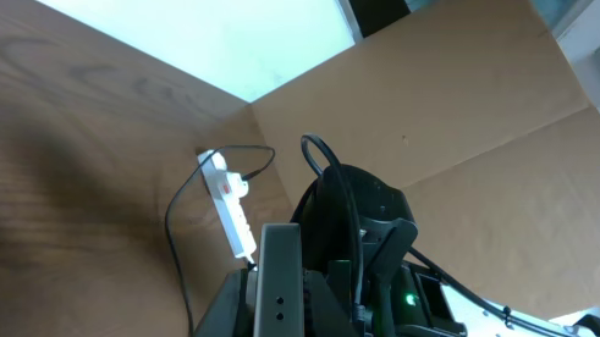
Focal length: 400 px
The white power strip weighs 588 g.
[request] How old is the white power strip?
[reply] Can't tell from the photo.
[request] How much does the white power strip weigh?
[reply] The white power strip weighs 588 g.
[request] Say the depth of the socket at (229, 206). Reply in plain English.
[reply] 29.1 inches or so.
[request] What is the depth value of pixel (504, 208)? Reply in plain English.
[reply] Looks like 38.1 inches.
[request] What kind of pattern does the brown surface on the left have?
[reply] A wood grain pattern.
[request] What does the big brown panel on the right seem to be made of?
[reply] It looks like it's made of cardboard.
